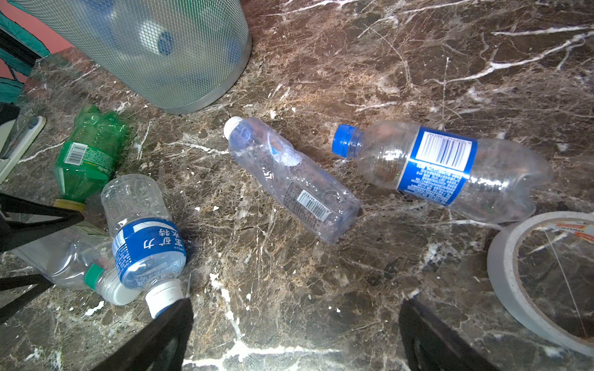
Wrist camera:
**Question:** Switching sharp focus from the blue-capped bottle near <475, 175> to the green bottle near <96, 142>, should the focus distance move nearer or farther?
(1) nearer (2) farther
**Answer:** 2

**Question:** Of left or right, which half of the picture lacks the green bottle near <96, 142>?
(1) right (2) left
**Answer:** 1

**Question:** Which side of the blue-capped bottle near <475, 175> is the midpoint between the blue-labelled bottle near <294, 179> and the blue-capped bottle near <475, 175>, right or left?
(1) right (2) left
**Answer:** 2

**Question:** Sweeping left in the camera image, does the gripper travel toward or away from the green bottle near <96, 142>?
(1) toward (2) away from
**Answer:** 1

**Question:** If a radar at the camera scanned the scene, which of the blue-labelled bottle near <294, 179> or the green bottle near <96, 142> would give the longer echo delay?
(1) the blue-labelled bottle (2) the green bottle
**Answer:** 2

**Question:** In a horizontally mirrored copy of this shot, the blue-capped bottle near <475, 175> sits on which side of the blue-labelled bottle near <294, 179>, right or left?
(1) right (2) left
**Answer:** 2

